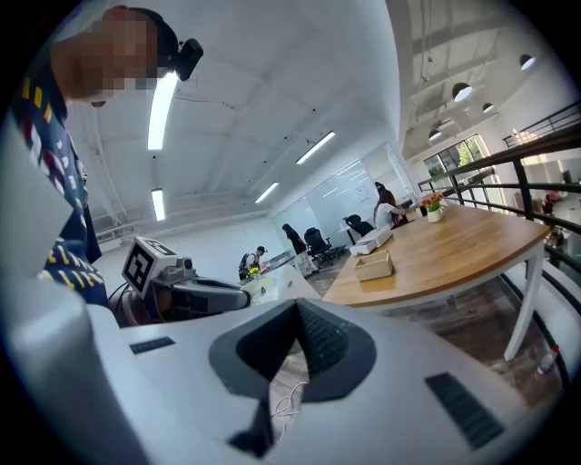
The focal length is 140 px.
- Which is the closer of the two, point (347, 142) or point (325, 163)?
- Point (347, 142)
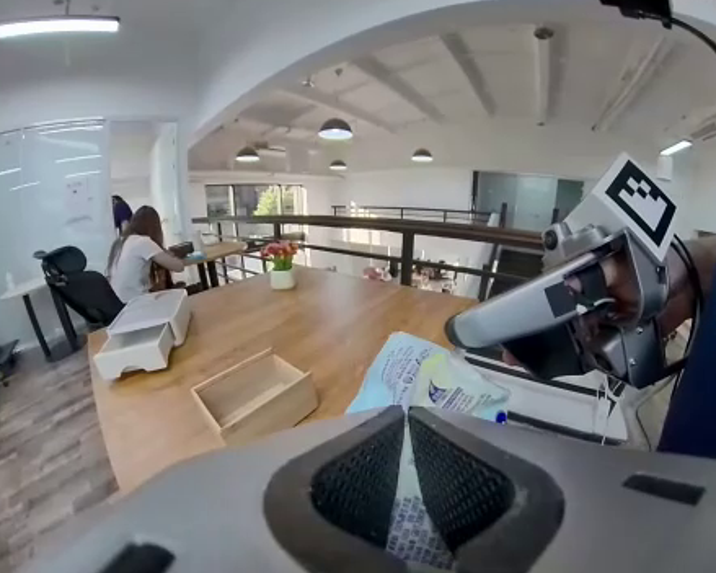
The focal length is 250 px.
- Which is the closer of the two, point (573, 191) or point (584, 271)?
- Point (584, 271)
